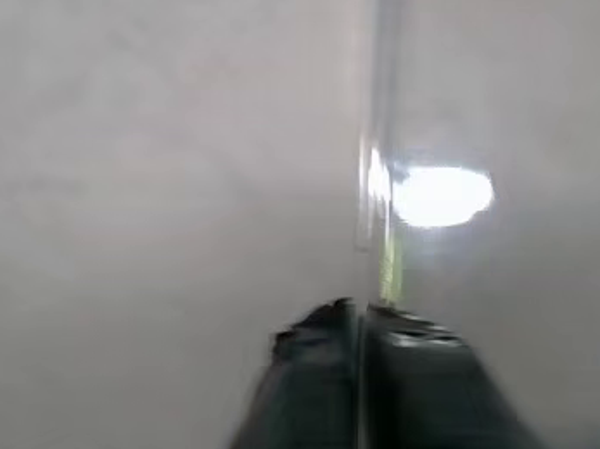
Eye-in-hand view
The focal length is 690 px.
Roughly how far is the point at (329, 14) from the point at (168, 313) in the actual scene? ~2.3 in
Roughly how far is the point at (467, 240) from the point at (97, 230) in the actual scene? ~2.4 in
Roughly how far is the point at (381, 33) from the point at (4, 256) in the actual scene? ~2.9 in
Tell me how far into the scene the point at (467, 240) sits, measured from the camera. ~4.4 in
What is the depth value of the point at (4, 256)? ~4.4 in
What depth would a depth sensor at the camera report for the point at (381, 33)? ~4.7 in
